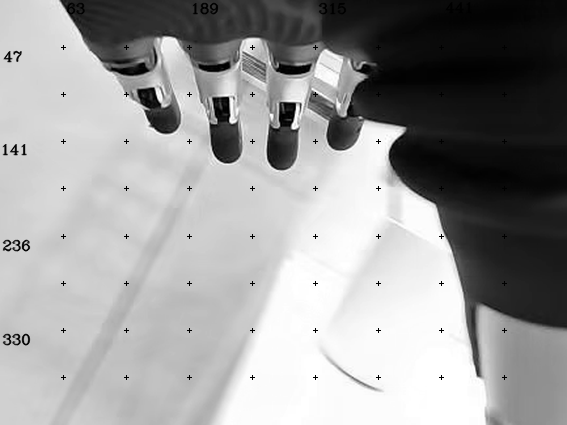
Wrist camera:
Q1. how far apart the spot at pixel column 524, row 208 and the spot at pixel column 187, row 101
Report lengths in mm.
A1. 635 mm

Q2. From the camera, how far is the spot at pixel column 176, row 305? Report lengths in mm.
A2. 652 mm

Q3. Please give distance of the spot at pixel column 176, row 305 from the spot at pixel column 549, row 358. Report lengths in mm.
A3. 635 mm

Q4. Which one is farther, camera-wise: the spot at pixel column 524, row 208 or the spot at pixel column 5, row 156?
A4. the spot at pixel column 5, row 156

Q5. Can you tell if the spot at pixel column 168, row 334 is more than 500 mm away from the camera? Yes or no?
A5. yes

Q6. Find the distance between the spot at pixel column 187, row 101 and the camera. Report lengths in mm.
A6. 636 mm

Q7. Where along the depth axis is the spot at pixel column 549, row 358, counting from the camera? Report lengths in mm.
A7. 69 mm

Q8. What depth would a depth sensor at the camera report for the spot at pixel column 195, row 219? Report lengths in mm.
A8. 644 mm

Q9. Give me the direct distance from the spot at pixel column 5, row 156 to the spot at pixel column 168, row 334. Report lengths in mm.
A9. 395 mm

